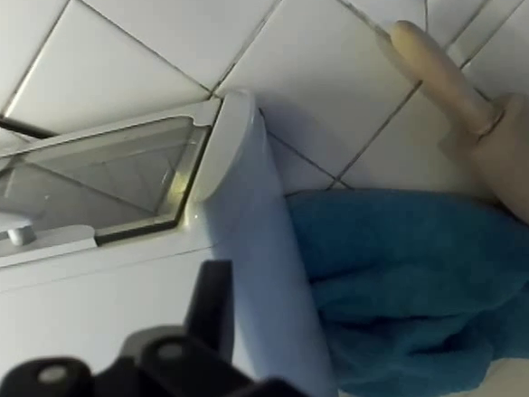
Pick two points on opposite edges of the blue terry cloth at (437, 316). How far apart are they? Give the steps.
True size ≈ 15.7 cm
Edges: (437, 193), (437, 396)
Size in pixels = 396 - 193 = 203 px
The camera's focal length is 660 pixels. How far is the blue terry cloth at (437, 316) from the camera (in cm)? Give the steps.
Depth = focal length · true size / size in pixels = 660 · 15.7 / 203 = 51.0 cm
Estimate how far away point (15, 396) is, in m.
0.103
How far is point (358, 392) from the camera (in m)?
0.547
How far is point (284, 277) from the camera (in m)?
0.431
